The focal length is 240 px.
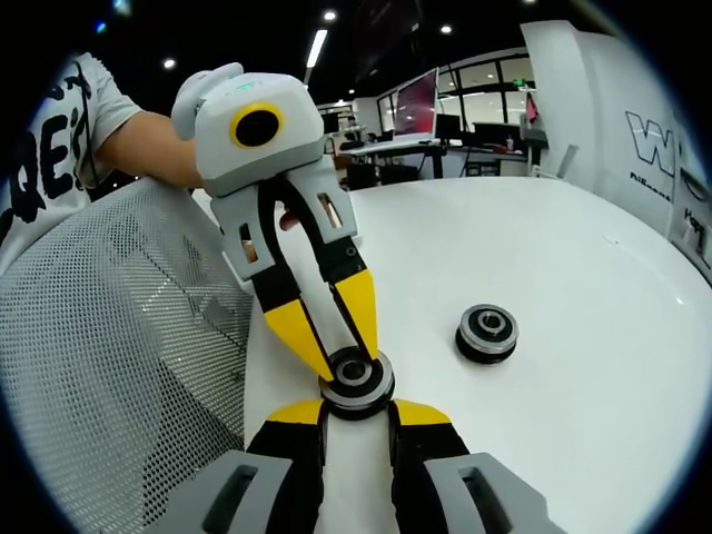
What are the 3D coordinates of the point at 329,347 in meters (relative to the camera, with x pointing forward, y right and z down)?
(0.166, -0.020, 0.047)

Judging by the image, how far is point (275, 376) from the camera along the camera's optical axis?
149 mm

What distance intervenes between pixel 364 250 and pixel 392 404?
20.0cm

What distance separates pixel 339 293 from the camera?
0.404 feet

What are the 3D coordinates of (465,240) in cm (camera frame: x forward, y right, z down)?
(27.3, 13.6, -5.4)

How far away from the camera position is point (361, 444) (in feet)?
0.348

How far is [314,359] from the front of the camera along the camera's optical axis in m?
0.115

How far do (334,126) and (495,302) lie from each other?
3505 mm

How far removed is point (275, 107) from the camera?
84 mm

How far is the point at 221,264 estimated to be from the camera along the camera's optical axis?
242 mm

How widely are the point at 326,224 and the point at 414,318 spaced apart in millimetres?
100

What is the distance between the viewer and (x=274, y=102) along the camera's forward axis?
83 millimetres

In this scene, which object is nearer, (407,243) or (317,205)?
(317,205)

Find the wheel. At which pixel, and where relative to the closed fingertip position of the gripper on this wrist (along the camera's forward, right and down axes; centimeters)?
(356,382), offset (-0.7, -0.5, -0.9)

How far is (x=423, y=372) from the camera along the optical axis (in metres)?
0.139

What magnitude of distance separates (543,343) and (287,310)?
0.179 m

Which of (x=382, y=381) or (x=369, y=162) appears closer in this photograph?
(x=382, y=381)

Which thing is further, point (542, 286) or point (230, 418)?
point (542, 286)
